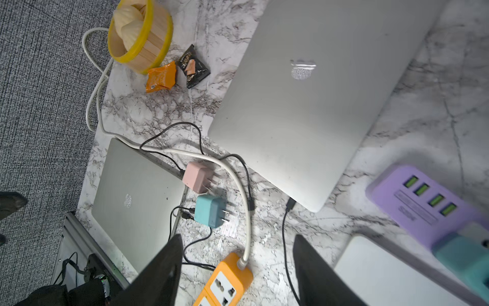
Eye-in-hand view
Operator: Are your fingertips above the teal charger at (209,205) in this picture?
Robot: Nope.
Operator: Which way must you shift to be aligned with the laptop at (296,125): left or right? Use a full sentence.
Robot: With respect to the fingers, the laptop at (296,125) is located on the right.
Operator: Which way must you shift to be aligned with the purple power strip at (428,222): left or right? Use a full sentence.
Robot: With respect to the fingers, the purple power strip at (428,222) is located on the right.
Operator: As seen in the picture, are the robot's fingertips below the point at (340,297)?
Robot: Nope.
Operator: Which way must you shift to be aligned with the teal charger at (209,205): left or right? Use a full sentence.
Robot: With respect to the fingers, the teal charger at (209,205) is located on the left.
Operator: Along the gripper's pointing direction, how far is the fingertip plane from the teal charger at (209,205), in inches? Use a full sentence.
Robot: Ignoring sideways offset, the teal charger at (209,205) is ahead of the fingertips along the gripper's pointing direction by 6 in.
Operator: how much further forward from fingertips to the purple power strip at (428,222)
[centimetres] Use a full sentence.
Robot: Along the gripper's pointing direction, the purple power strip at (428,222) lies ahead of the fingertips by 5 cm.
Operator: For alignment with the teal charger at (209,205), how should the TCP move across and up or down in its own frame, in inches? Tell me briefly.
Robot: Shift 2 in to the left and 4 in down.
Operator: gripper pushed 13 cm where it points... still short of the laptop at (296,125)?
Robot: yep
